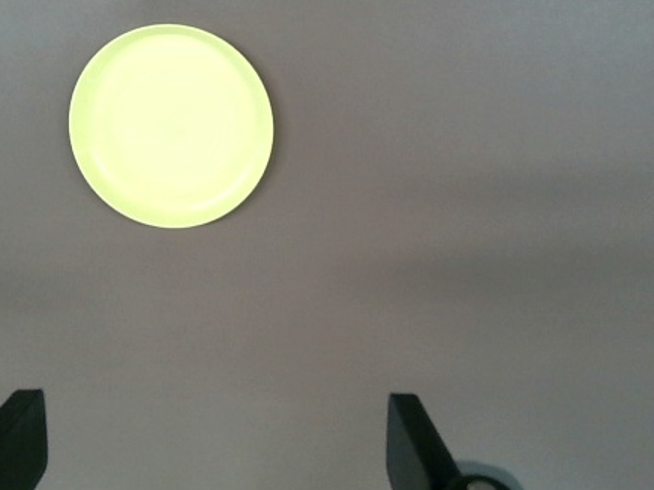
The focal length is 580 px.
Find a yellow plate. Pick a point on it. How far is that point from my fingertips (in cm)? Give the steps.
Where the fingertips would meet: pixel (223, 408), depth ≈ 16.4 cm
Yellow plate: pixel (170, 119), depth ≈ 53.4 cm
Ahead = object depth − fingertip depth = 53.4 − 16.4 = 37.0 cm
Right of the fingertips ≈ -7.3 cm
Down from the fingertips ≈ -13.2 cm
Total distance = √(ahead² + right² + down²) = √(37.0² + (-7.3)² + (-13.2)²) = 40.0 cm
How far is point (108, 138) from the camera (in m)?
0.538
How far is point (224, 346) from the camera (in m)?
0.587
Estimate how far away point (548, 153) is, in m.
0.537
